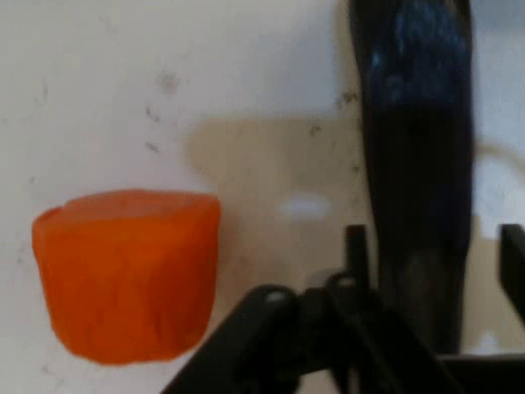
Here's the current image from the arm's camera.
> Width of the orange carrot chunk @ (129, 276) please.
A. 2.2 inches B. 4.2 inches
A
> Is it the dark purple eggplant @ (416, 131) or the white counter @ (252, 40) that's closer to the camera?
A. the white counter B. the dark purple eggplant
B
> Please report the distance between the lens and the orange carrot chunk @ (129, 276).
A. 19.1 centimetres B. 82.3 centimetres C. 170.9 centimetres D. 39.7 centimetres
A
